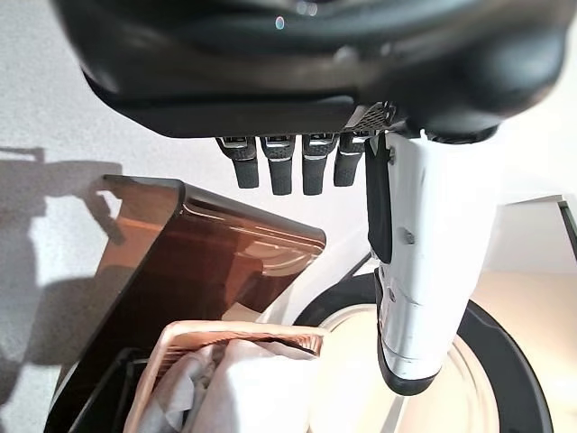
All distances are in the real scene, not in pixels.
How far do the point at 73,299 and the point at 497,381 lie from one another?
656 mm

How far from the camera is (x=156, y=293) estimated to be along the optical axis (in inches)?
15.09

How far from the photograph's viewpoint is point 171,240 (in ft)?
1.08

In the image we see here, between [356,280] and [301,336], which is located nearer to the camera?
[301,336]

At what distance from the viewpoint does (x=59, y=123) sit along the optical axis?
0.49m

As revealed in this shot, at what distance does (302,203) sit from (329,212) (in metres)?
0.16

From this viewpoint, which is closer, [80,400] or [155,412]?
[155,412]

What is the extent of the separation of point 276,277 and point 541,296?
776 mm

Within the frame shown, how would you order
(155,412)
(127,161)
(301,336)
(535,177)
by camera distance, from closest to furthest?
(155,412) → (301,336) → (127,161) → (535,177)

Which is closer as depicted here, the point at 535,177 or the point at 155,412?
the point at 155,412

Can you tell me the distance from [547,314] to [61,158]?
112.4 cm

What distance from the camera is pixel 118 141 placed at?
56.1cm

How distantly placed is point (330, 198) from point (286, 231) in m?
0.69

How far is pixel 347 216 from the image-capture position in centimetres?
120.0

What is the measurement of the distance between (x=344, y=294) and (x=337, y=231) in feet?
1.94

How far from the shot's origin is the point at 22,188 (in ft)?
1.48

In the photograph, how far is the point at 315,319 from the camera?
542 millimetres

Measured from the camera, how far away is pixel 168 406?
277mm

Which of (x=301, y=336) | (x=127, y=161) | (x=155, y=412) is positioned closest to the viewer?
(x=155, y=412)

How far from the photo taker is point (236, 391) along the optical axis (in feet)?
0.90

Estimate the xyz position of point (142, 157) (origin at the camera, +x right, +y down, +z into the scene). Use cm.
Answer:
(-31.2, -11.3, 59.6)

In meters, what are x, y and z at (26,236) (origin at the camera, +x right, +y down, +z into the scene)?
(-0.419, 0.038, 0.450)

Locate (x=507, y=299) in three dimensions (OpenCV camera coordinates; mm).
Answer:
(609, 250, 823)
